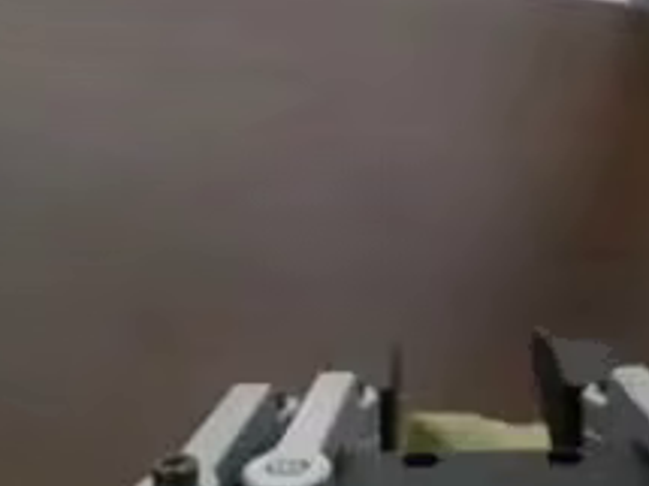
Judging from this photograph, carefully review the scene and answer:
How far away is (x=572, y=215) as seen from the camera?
395 mm

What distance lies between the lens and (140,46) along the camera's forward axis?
0.473 meters

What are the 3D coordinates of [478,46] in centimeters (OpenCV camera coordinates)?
(8.0, -10.1, 50.1)

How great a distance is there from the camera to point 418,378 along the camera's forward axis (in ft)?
1.054

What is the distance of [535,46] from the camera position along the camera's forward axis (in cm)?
50.6

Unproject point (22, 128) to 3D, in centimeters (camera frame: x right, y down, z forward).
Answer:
(-12.0, -4.7, 41.4)

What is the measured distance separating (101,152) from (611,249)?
20.4 cm

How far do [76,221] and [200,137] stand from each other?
0.070 metres

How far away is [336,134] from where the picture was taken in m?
0.428

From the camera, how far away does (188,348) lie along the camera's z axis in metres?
0.326

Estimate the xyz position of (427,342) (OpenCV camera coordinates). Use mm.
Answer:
(35, 32, 333)

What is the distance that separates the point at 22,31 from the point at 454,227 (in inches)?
9.09

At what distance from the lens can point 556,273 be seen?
366 millimetres

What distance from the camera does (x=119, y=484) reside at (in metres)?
0.285

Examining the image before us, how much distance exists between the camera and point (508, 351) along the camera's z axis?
333mm
